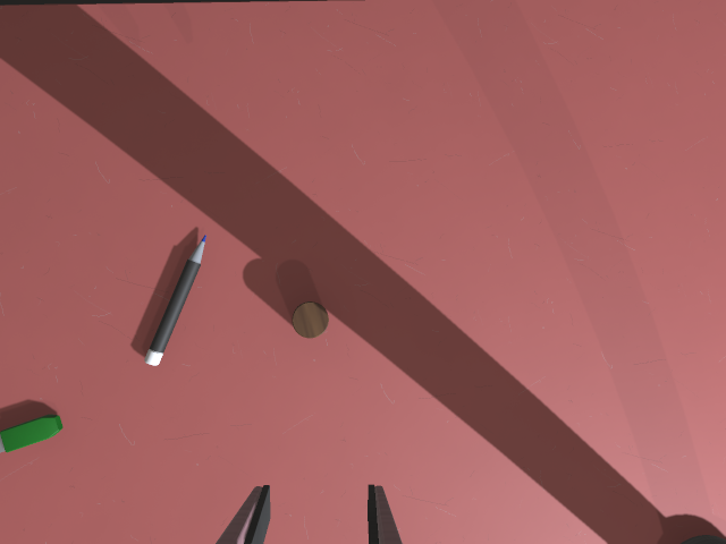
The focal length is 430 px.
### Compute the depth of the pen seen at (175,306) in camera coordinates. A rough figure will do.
roughly 29 centimetres

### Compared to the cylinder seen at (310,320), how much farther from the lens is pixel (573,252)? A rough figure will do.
roughly 6 centimetres

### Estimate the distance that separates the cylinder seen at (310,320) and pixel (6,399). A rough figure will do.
roughly 21 centimetres

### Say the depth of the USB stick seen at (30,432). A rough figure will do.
roughly 28 centimetres

